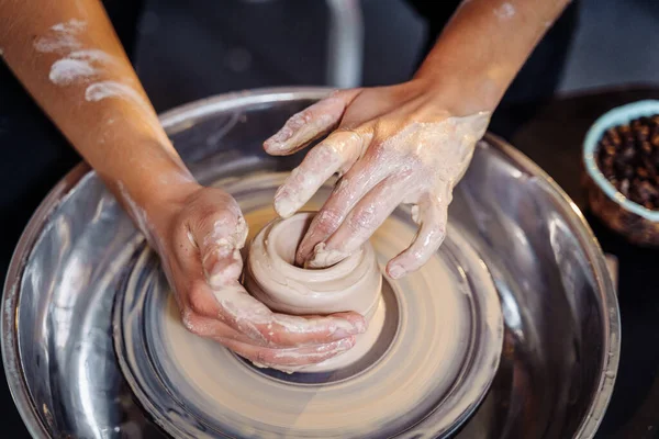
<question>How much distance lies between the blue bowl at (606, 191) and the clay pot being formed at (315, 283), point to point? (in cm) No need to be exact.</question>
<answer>Straight line: 25 centimeters.</answer>
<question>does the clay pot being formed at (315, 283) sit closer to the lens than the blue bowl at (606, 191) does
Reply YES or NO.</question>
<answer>YES.</answer>
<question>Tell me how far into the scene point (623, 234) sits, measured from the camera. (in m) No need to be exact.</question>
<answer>It's about 0.73 meters away.</answer>
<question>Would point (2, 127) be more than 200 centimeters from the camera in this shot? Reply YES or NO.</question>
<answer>NO.</answer>
